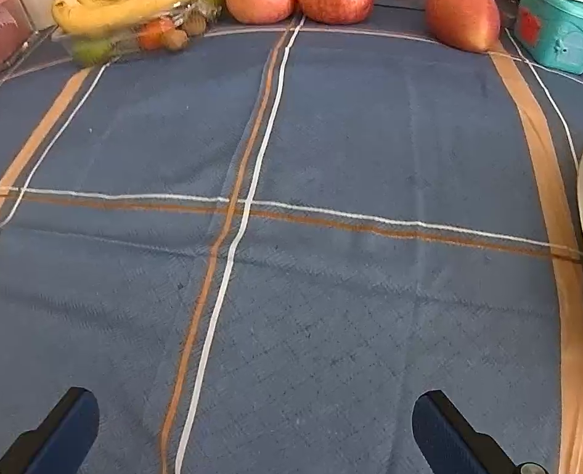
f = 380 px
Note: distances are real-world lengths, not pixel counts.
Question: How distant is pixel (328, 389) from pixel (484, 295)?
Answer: 98 mm

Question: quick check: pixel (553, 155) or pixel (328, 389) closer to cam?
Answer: pixel (328, 389)

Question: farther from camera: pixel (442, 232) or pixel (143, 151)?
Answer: pixel (143, 151)

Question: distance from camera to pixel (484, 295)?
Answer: 186 mm

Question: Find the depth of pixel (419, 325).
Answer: 181 mm

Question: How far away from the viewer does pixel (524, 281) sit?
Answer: 188 mm

